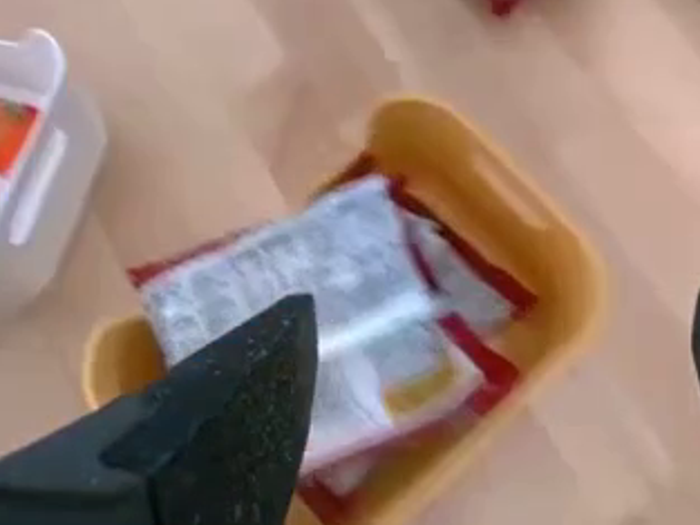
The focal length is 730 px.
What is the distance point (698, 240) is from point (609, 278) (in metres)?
0.06

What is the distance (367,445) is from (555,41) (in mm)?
269

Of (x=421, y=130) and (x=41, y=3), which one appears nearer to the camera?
(x=421, y=130)

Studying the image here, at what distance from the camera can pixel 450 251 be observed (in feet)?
1.17

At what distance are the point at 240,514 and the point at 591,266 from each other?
0.844ft

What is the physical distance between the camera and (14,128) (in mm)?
397

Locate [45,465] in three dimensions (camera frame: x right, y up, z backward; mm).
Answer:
(-26, -17, -67)

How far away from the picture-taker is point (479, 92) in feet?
1.37

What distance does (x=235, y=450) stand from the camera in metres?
0.08

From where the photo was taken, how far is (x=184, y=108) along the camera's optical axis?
428mm

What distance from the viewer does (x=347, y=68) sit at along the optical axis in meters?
0.43

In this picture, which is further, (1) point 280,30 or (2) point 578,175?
(1) point 280,30

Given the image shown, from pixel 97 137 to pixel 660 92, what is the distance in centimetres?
32.1

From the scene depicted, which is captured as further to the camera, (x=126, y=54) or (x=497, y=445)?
(x=126, y=54)

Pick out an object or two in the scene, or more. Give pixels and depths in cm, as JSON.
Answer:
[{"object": "orange bin", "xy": [566, 255], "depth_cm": 32.6}]

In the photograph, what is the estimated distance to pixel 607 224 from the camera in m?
0.39

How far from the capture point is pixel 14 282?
0.36m

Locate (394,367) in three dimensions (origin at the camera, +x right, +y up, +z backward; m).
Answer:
(0.019, -0.041, -0.292)
